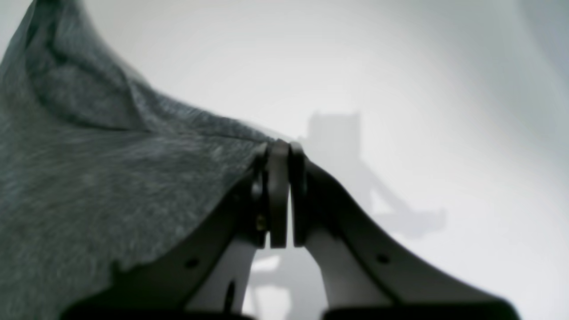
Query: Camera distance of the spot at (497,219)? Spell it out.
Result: Two hundred one millimetres.
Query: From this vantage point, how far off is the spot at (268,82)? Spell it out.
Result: Two hundred sixteen millimetres.
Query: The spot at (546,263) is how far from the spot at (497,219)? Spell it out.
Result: Fifty-two millimetres.
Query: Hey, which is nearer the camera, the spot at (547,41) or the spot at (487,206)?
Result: The spot at (487,206).
